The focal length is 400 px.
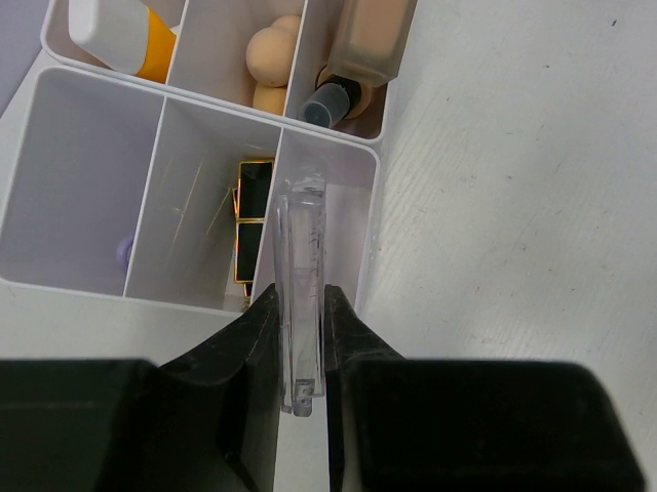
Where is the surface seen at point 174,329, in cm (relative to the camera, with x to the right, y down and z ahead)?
(-10.5, 5.7, 28.9)

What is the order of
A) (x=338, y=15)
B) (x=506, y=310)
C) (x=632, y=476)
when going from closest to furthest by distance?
(x=632, y=476) → (x=338, y=15) → (x=506, y=310)

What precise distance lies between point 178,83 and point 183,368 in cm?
15.8

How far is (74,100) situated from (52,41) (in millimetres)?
24

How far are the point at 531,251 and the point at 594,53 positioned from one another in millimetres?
142

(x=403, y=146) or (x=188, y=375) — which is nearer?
(x=188, y=375)

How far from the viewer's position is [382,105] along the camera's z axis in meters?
0.23

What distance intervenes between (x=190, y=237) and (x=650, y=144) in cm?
29.1

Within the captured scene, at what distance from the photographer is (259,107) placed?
25.6 cm

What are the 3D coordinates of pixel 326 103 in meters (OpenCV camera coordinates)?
(0.003, -0.076, 0.208)

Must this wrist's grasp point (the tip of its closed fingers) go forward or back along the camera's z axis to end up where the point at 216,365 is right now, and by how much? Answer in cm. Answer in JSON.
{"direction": "back", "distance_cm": 7.4}

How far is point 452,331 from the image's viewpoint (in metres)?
0.26

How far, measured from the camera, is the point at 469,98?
0.28 metres

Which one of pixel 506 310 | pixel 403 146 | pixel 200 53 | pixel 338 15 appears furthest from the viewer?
pixel 403 146

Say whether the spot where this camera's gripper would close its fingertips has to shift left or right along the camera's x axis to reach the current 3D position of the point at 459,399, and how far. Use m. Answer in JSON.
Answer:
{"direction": "right", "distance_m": 0.016}

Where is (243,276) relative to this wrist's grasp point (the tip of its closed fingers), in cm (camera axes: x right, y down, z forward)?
(-4.0, -0.1, 8.6)

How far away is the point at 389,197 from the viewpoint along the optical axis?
0.28 metres

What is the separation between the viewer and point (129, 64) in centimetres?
17.6

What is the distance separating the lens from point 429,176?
27.5 centimetres

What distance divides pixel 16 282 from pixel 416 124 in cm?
24.6

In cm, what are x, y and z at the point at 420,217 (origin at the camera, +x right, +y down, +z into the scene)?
(6.7, -2.2, 27.2)

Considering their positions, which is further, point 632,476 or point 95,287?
point 95,287

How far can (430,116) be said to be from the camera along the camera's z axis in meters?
0.28

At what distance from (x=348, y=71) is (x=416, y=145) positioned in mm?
88

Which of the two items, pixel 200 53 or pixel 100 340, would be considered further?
pixel 100 340

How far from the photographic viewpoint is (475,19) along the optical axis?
11.18 inches

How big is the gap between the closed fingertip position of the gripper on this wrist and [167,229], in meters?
0.09
